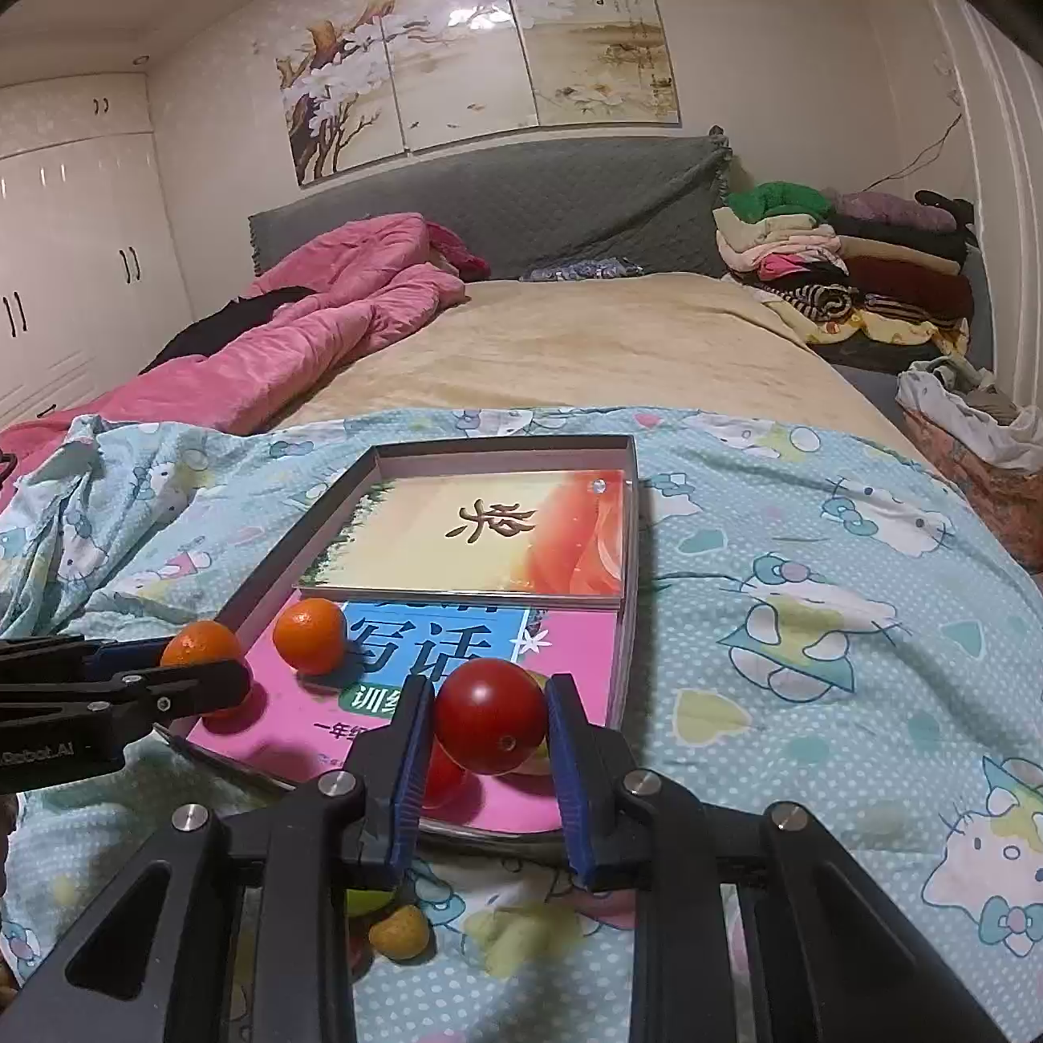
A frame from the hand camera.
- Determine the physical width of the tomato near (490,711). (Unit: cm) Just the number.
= 2.7
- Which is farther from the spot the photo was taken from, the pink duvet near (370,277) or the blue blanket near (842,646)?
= pink duvet
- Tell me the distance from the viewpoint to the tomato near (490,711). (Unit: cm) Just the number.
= 10.7
